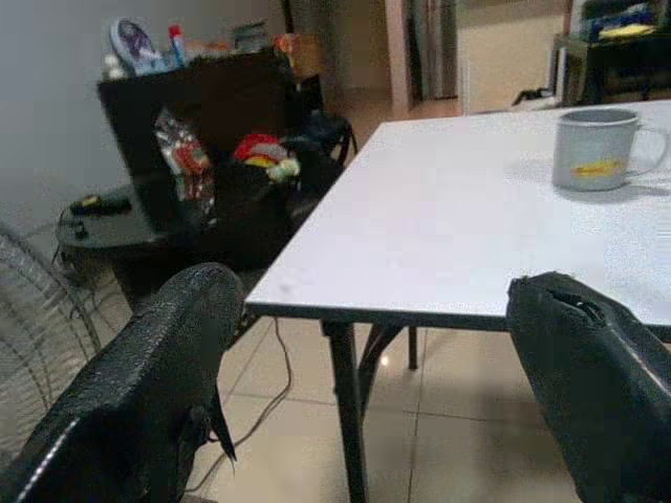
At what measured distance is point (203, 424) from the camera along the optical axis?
7.6cm

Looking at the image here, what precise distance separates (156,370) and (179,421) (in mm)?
11

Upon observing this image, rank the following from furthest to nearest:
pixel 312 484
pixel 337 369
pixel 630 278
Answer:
pixel 312 484
pixel 337 369
pixel 630 278

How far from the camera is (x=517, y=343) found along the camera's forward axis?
0.099 meters

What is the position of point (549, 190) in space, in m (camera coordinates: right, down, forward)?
(0.246, -0.071, 0.502)

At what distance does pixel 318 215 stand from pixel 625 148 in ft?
1.119

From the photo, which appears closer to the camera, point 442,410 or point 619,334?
point 619,334

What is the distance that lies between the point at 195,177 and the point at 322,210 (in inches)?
46.05

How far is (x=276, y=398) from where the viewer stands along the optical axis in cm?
111.5

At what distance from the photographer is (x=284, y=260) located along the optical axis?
445 millimetres

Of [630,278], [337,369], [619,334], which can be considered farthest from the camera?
[337,369]

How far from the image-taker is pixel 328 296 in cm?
38.1

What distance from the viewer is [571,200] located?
475 millimetres

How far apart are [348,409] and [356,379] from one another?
5.8cm

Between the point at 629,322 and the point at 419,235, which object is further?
the point at 419,235

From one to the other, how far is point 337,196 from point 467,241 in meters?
0.208

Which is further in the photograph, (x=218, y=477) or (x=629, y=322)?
(x=218, y=477)

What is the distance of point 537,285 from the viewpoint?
88 millimetres

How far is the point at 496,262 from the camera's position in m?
0.391

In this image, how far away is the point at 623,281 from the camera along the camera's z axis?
34.5 centimetres

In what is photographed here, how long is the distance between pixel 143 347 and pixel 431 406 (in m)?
1.052

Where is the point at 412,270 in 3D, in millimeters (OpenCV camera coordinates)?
(66, 19, 396)

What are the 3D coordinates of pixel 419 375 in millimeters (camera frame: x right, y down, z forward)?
(205, 324, 1110)
